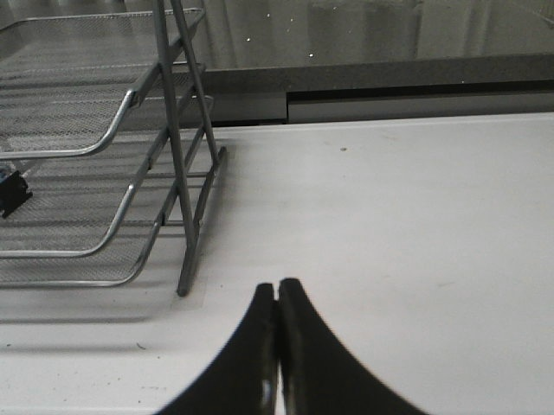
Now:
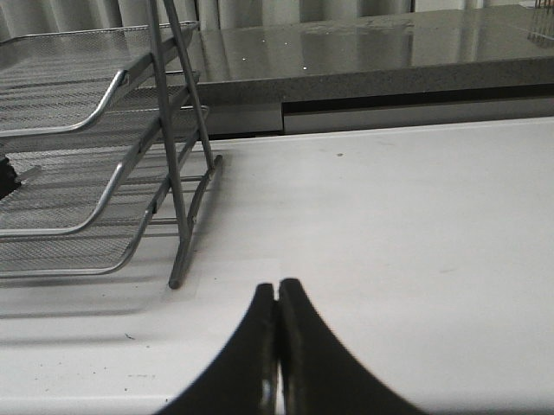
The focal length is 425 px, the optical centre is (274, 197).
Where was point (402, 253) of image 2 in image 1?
[402, 264]
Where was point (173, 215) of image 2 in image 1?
[180, 218]
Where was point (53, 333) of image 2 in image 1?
[67, 340]
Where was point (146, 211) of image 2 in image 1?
[155, 223]
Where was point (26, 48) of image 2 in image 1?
[29, 32]
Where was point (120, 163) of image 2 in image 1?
[131, 184]
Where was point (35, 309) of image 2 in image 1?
[49, 314]
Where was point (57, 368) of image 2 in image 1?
[74, 377]
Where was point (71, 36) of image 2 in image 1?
[74, 21]
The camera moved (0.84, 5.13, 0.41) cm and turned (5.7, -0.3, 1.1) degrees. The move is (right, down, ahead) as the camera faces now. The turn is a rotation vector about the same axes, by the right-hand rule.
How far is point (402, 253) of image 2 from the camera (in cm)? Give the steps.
Same point in image 1: (402, 264)
Lens distortion: small
Corrected for the turn = (402, 264) rotated by (-5.7, 0.3, -1.1) degrees = (409, 306)
Parallax in y = 306 - 253 = 53 px
Pixels from centre = 306 - 197 = 109 px
Depth = (focal length * move down - pixels from centre * move ahead) / parallax = (425 * 5.13 - 109 * 0.41) / 53 = (2180.25 - 44.69) / 53 = 2135.56 / 53 = 40.3 cm
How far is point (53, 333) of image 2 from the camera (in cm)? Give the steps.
Same point in image 1: (67, 340)
Lens distortion: small
Corrected for the turn = (67, 340) rotated by (-5.7, 0.3, -1.1) degrees = (65, 393)
Parallax in y = 393 - 333 = 60 px
Pixels from centre = 393 - 197 = 196 px
Depth = (focal length * move down - pixels from centre * move ahead) / parallax = (425 * 5.13 - 196 * 0.41) / 60 = (2180.25 - 80.36) / 60 = 2099.89 / 60 = 35.0 cm
